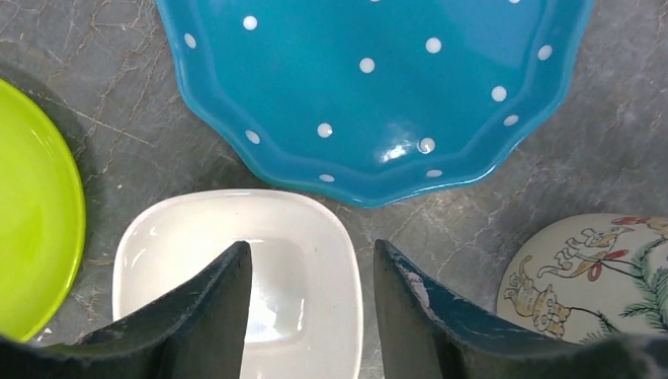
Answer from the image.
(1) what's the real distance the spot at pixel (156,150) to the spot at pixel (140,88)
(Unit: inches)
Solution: About 1.3 in apart.
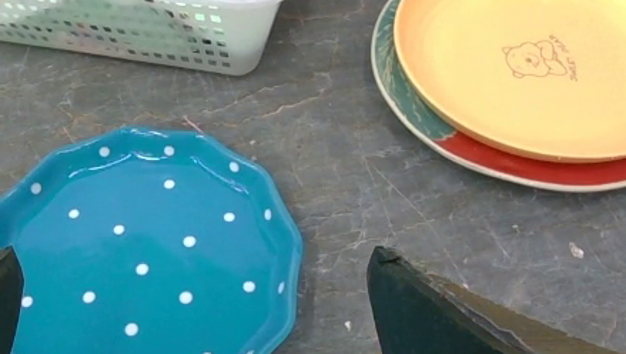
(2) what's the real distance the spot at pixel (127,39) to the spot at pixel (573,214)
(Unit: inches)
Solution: About 12.3 in apart.
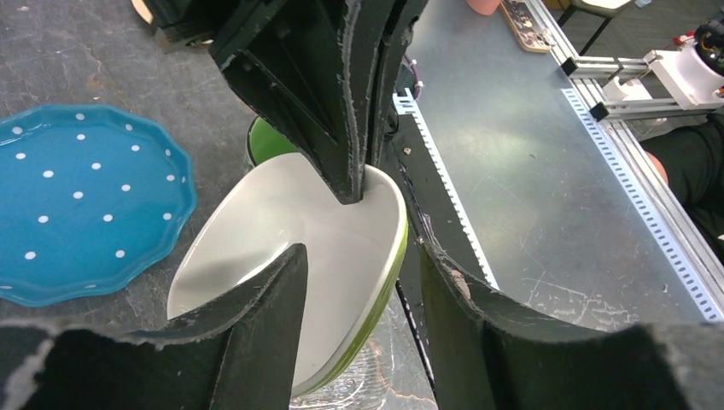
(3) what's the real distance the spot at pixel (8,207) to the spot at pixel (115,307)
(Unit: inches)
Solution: About 4.9 in apart.
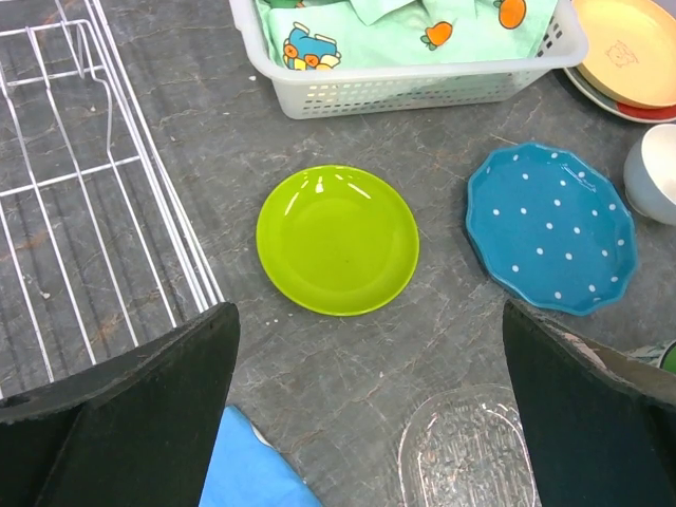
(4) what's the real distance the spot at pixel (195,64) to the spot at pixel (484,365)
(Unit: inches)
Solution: About 16.7 in apart.
